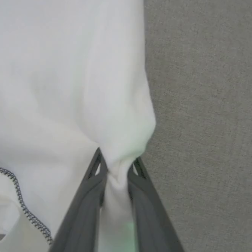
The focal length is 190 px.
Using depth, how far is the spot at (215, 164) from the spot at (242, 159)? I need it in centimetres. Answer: 3.2
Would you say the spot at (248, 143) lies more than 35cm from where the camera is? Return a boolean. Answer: false
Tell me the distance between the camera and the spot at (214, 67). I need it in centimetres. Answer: 20.0
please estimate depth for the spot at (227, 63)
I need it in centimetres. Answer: 20.4
